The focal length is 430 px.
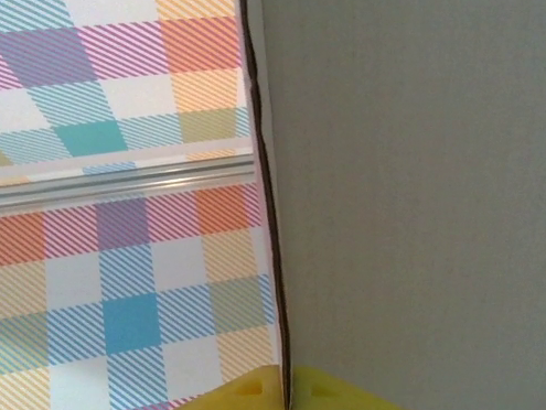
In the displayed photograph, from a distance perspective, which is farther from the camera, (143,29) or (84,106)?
(84,106)

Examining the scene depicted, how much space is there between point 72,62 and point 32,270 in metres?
0.382

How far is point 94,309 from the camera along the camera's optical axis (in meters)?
0.705

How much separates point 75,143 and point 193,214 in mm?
224

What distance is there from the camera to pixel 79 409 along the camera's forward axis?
2.120 ft

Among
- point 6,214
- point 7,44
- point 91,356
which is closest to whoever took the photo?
point 7,44

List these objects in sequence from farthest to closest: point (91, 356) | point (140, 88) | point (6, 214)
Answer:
point (6, 214)
point (91, 356)
point (140, 88)

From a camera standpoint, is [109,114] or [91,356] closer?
[109,114]

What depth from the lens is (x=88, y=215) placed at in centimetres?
76.2

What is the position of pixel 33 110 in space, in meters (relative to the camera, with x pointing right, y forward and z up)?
(-0.315, 0.579, 0.124)

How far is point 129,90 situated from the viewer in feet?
1.903

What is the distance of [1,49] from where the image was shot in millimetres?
478

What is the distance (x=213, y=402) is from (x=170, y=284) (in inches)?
26.98

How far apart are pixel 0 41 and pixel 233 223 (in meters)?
0.434

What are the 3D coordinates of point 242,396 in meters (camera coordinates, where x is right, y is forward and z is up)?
(-0.005, 0.076, -0.034)

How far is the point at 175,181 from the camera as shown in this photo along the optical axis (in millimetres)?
787

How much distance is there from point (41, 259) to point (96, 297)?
116 millimetres

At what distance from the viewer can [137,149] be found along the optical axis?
2.347 ft

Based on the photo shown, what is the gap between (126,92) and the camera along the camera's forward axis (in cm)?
58.1

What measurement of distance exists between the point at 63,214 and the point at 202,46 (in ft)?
1.367

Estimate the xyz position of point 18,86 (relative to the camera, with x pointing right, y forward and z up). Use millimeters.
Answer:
(-308, 533, 143)

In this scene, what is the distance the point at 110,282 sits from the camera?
72.3 cm

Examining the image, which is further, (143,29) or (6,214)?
(6,214)
